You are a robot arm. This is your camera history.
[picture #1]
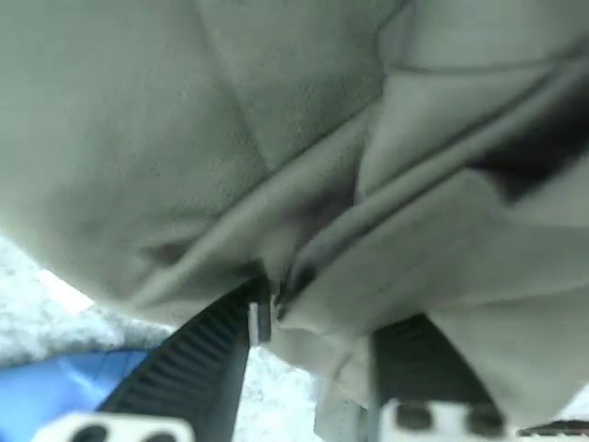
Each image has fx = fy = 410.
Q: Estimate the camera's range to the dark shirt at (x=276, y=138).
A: About 9.2 centimetres.
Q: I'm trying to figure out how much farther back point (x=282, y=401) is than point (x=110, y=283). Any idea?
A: About 5.4 centimetres.
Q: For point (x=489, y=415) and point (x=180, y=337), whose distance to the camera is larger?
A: Point (x=180, y=337).
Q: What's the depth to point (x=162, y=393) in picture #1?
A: About 8.4 centimetres.
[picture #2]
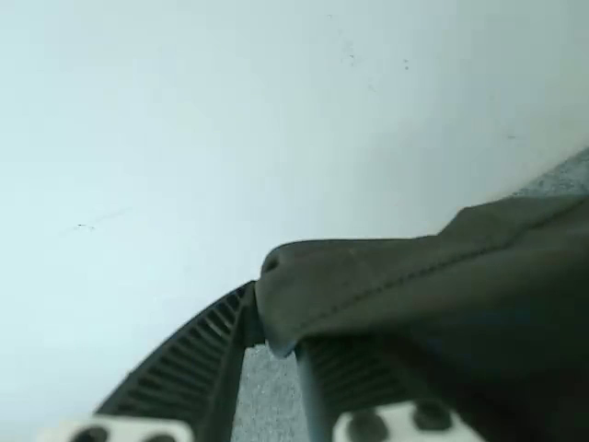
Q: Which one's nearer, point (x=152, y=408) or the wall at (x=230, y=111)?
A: Point (x=152, y=408).
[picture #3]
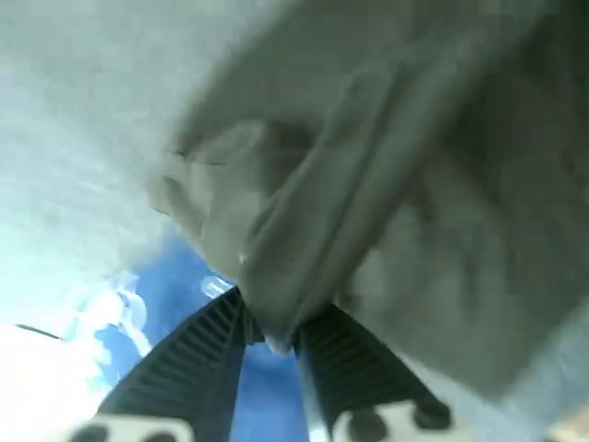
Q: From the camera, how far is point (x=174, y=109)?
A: About 24.1 centimetres.
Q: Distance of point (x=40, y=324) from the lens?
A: About 29.1 centimetres.
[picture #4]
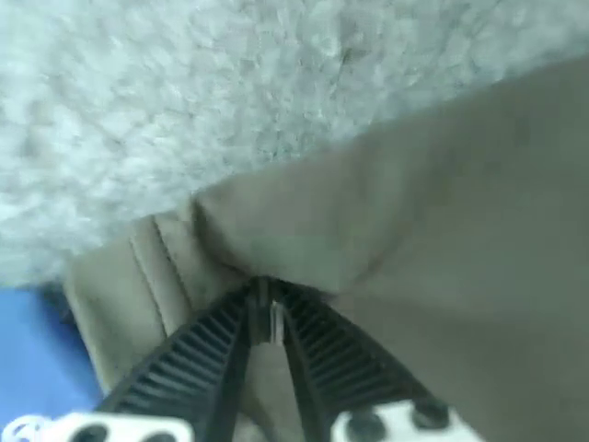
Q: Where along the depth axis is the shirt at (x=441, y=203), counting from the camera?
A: About 12.1 centimetres.
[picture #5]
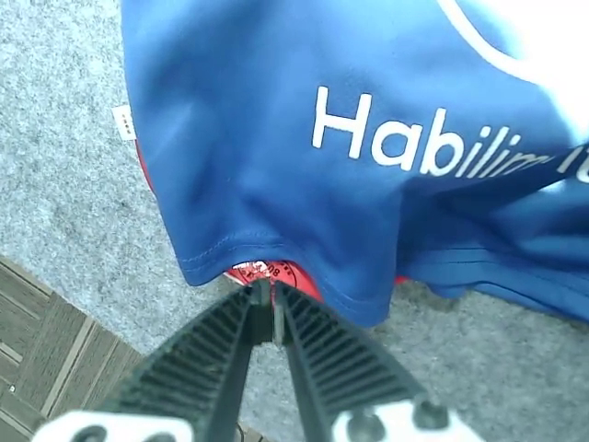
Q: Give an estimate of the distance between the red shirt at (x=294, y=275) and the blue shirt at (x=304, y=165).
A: About 7.5 centimetres.
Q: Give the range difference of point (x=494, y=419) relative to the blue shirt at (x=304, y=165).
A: About 7.6 centimetres.
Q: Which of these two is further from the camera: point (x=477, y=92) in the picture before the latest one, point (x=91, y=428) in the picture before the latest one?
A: Point (x=477, y=92) in the picture before the latest one.
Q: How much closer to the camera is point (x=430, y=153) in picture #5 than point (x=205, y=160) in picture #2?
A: 12.9 centimetres.
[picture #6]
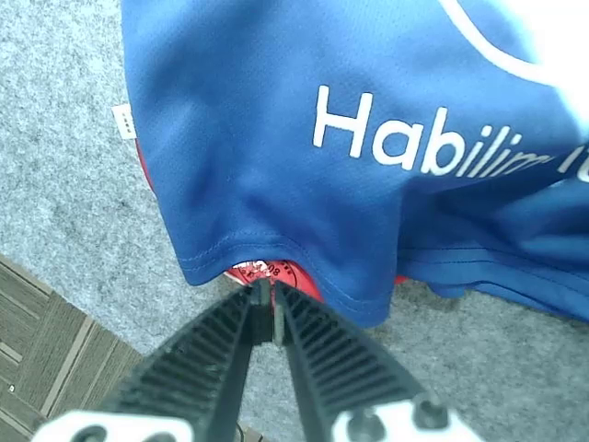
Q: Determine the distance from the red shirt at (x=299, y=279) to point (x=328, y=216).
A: About 6.4 centimetres.
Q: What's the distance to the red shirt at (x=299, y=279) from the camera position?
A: About 20.3 centimetres.
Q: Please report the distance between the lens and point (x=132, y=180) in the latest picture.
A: About 24.1 centimetres.
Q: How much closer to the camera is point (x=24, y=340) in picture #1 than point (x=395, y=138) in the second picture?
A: 13.6 centimetres.
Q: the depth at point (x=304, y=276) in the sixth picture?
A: About 20.2 centimetres.
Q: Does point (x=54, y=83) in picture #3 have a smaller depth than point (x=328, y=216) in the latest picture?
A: No.
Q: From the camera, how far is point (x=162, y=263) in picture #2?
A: About 30.5 centimetres.
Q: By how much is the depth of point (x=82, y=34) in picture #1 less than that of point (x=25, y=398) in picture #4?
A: 3.4 centimetres.
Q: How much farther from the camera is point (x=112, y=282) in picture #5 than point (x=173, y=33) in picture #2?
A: 5.2 centimetres.
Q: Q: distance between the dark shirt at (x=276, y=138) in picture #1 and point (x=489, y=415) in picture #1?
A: About 6.9 centimetres.
